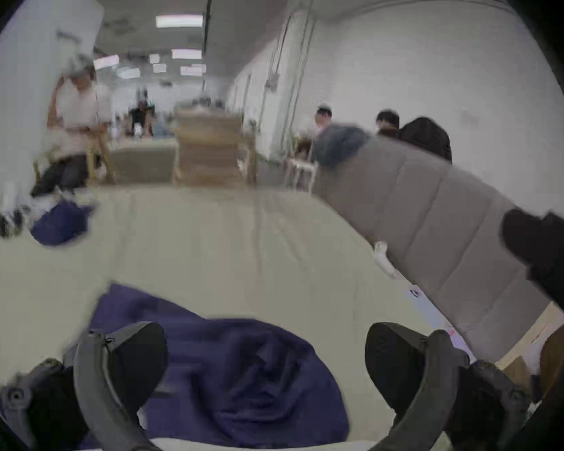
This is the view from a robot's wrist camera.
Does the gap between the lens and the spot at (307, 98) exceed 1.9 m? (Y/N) Y
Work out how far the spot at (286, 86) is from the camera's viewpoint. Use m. 2.86 m
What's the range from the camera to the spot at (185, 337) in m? 0.23 m
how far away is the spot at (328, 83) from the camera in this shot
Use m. 2.69 m
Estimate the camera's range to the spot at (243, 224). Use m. 0.60 m
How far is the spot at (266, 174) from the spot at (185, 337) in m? 2.96 m
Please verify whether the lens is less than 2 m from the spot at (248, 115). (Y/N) N
